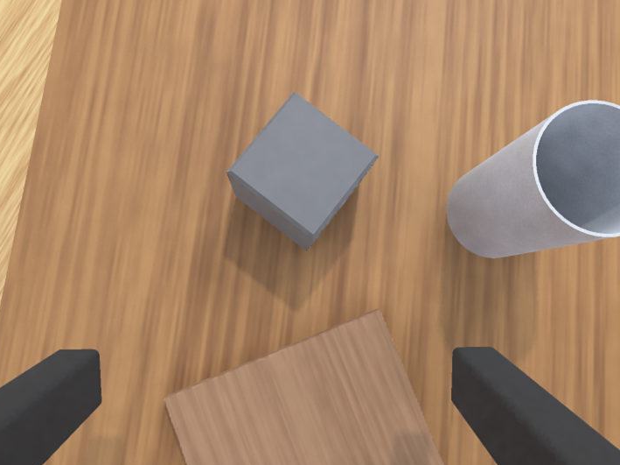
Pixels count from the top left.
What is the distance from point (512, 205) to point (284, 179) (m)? 0.08
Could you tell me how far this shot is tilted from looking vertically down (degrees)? 10
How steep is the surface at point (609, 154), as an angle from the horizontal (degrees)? 90
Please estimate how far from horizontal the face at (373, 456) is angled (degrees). 0
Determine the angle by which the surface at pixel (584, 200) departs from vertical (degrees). 0
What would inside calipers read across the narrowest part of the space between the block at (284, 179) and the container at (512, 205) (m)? 0.04
